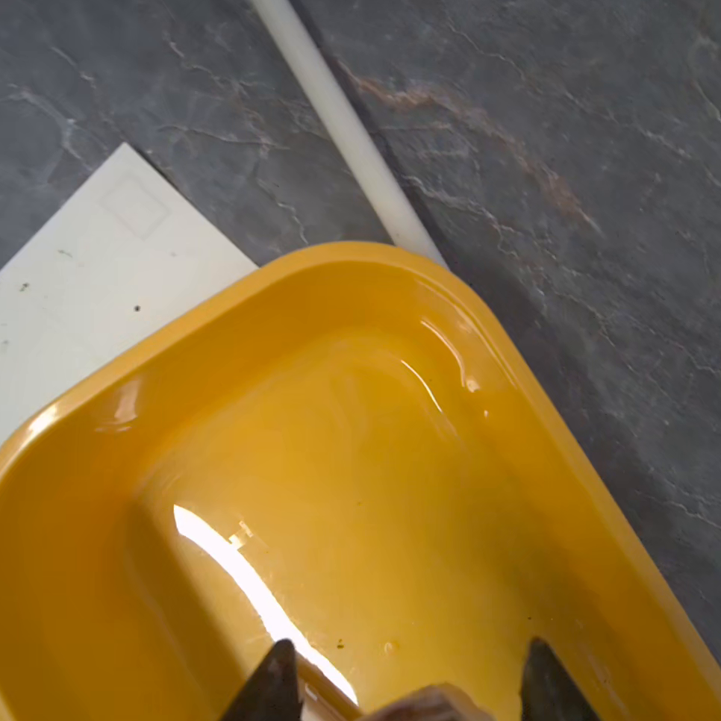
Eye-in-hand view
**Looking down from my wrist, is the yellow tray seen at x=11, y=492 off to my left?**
yes

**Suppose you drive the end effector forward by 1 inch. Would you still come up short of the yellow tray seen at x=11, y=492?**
yes

